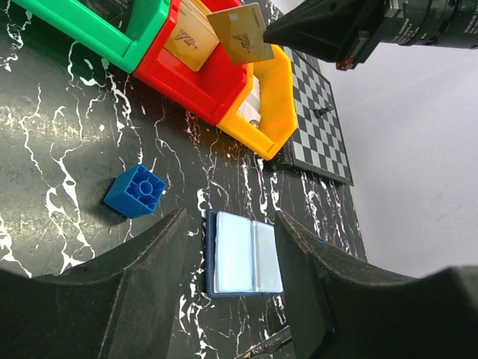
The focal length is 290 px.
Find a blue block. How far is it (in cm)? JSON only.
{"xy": [136, 191], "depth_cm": 25.3}
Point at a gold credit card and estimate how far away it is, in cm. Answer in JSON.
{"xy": [240, 34], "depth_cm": 31.3}
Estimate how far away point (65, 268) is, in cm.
23.0
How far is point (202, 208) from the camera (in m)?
0.36
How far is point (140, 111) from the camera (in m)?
0.33
